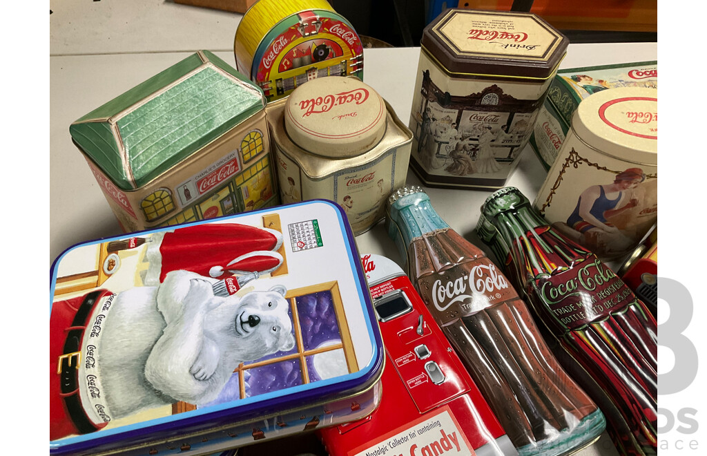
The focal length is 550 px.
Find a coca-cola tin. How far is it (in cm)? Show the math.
Pixel: (212, 336)
Edge pixels: (49, 367), (369, 302)
Size in the image = sqrt((369 - 49)^2 + (367 - 302)^2) = 327 px
True size ≈ 18.2 cm
Distance = focal length * true size / size in the image = 550 * 18.2 / 327 = 30.6 cm
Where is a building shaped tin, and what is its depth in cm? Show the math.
Pixel: (181, 146)
Edge pixels: (89, 162), (267, 130)
Size in the image = sqrt((267 - 89)^2 + (162 - 130)^2) = 181 px
True size ≈ 11.8 cm
Distance = focal length * true size / size in the image = 550 * 11.8 / 181 = 35.9 cm
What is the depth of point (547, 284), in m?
0.383
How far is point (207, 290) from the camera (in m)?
0.324
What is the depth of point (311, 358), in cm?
30.3
